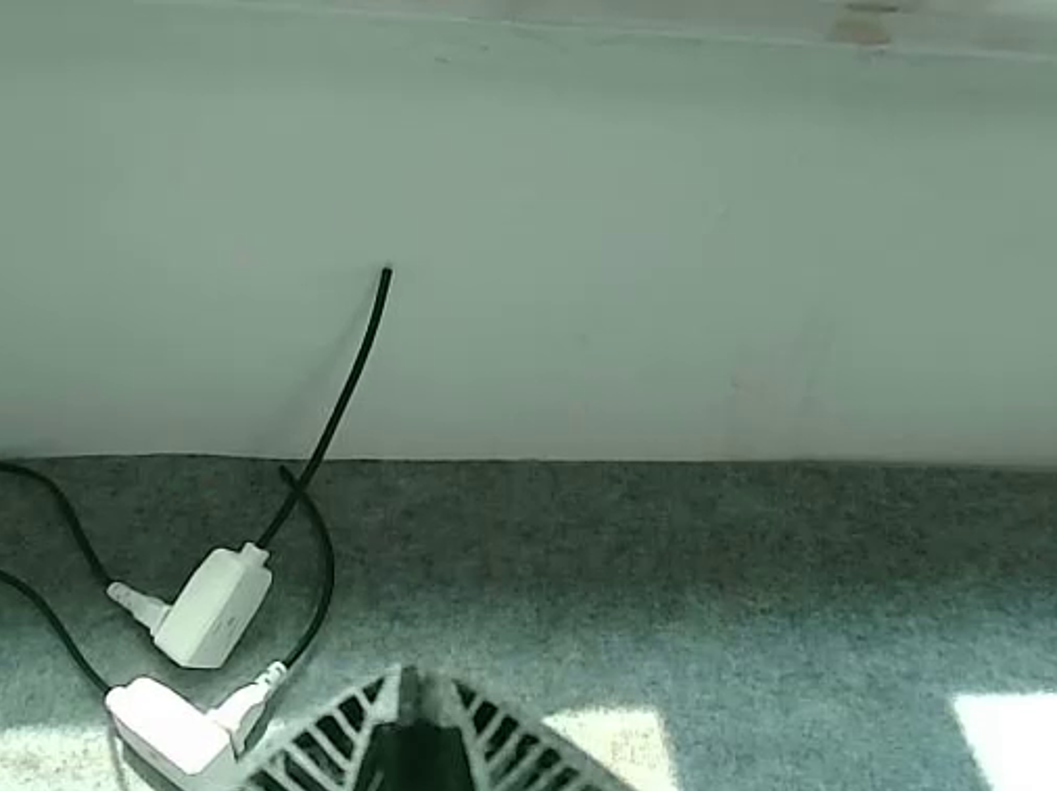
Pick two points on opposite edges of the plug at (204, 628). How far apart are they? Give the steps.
Actual span ≈ 4.0 cm
Edges: (188, 578), (217, 665)
Apparent span = √((217 - 188)² + (665 - 578)²) = 92 px
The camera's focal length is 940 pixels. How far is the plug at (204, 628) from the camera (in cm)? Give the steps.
Depth = focal length · actual span / apparent span = 940 · 4.0 / 92 = 40.9 cm
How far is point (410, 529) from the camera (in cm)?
46.9
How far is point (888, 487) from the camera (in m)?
0.516
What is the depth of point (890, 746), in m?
0.422
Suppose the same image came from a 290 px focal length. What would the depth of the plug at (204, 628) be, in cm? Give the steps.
Depth = focal length · actual span / apparent span = 290 · 4.0 / 92 = 12.6 cm
